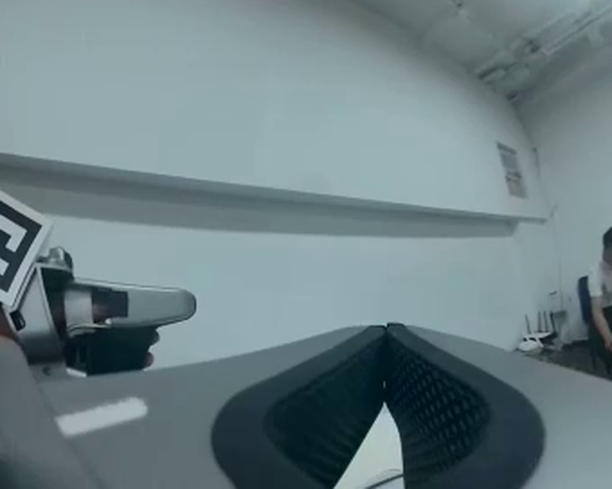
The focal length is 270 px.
Can you estimate how far the surface at (495, 277) is from the surface at (389, 33) (feet)? Round it.
Answer: 7 feet.
Straight-line distance, the surface at (485, 270) to the surface at (445, 40) (feet)? Round it.
Answer: 7 feet.
Could you estimate how far the surface at (389, 33) is from the camera (feet)? Round it.
Answer: 5 feet.
